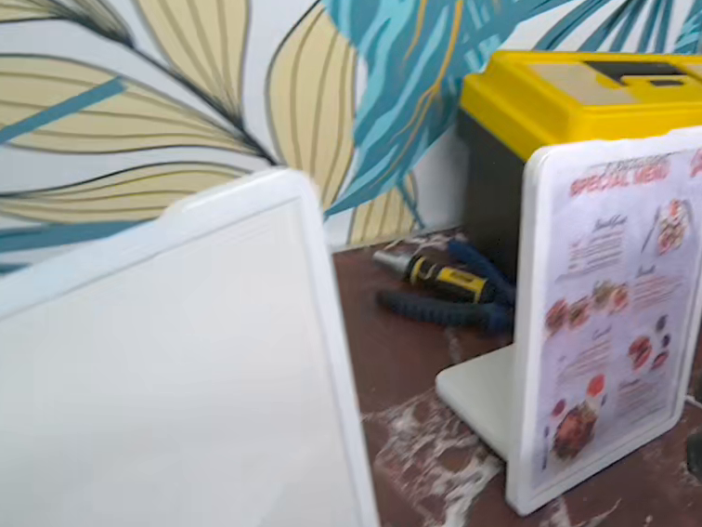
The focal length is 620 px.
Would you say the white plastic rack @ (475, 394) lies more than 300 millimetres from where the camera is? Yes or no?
yes

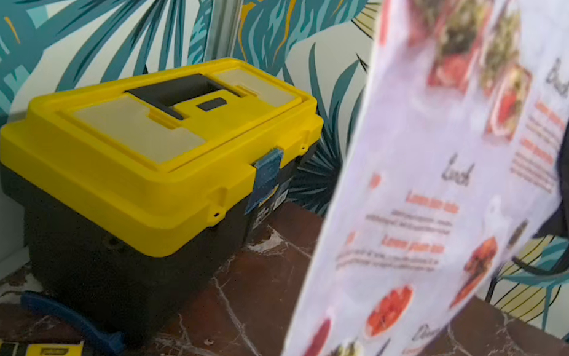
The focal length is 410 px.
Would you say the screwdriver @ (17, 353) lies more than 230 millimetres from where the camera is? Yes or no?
yes

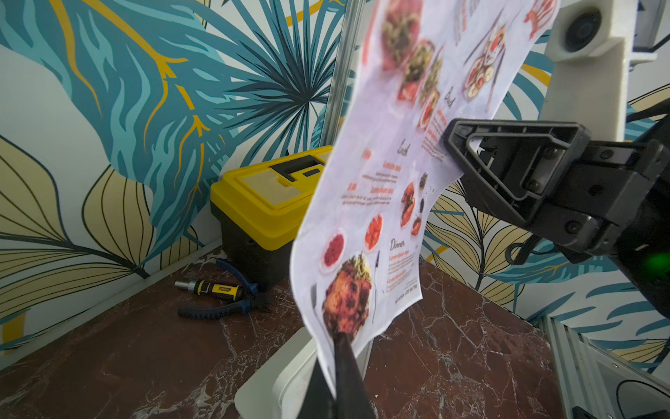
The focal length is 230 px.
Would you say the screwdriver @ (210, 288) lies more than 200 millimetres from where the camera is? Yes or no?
yes

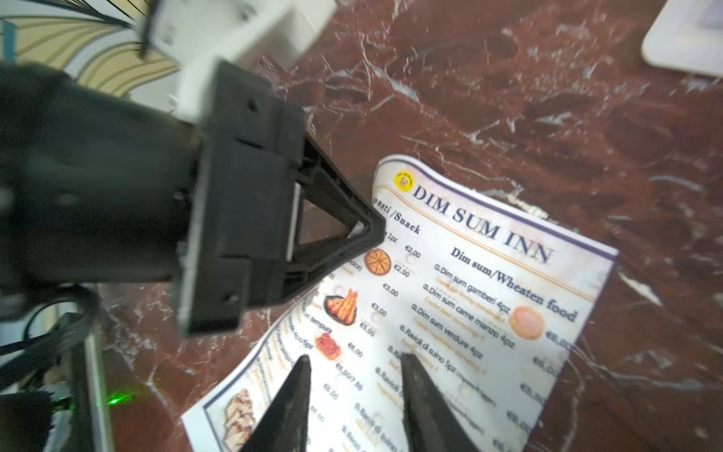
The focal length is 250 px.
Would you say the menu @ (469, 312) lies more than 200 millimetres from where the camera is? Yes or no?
no

